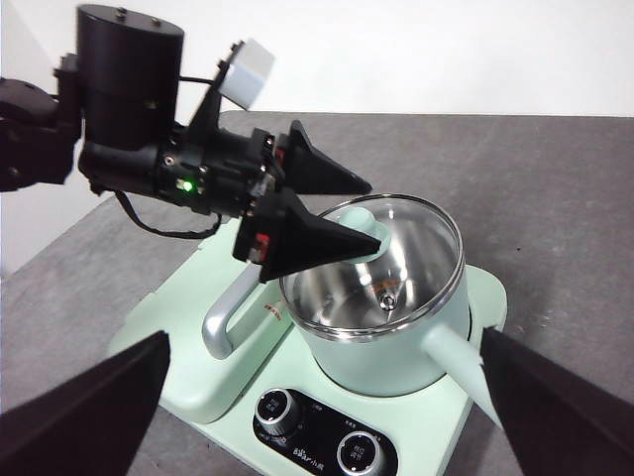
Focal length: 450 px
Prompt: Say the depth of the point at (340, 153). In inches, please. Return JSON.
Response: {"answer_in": 31.2}

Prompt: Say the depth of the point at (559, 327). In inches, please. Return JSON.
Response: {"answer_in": 17.1}

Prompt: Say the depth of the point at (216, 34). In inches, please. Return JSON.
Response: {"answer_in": 37.4}

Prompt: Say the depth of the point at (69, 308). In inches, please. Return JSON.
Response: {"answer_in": 26.8}

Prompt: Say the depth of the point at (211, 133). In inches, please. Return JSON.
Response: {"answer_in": 11.6}

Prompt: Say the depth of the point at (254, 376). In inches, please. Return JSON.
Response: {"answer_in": 16.8}

